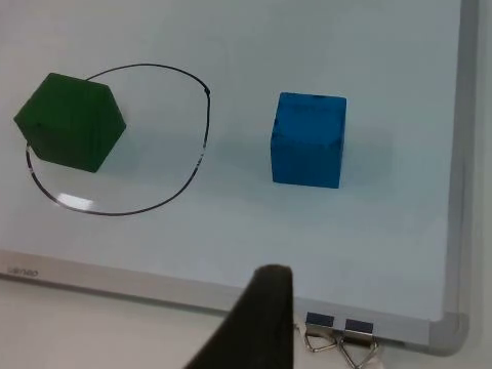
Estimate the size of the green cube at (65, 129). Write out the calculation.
Physical span ~ 7.3 cm
Edges: (45, 160), (97, 83)
Span in pixels = sqrt((97 - 45)**2 + (160 - 83)**2) = 93 px
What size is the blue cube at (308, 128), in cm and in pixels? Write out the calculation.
Physical span ~ 6.8 cm
Edges: (303, 185), (311, 95)
Span in pixels = sqrt((311 - 303)**2 + (185 - 95)**2) = 90 px
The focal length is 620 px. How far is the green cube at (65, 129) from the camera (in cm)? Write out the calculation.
Depth = focal length * physical span / span in pixels = 620 * 7.3 / 93 = 48.7 cm
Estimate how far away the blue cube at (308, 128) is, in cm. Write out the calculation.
Depth = focal length * physical span / span in pixels = 620 * 6.8 / 90 = 46.8 cm
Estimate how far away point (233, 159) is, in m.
0.490
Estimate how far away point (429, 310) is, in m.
0.407
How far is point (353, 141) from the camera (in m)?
0.500
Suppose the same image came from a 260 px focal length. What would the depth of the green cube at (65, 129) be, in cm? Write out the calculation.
Depth = focal length * physical span / span in pixels = 260 * 7.3 / 93 = 20.4 cm
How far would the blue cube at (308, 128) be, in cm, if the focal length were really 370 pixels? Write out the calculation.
Depth = focal length * physical span / span in pixels = 370 * 6.8 / 90 = 28.0 cm
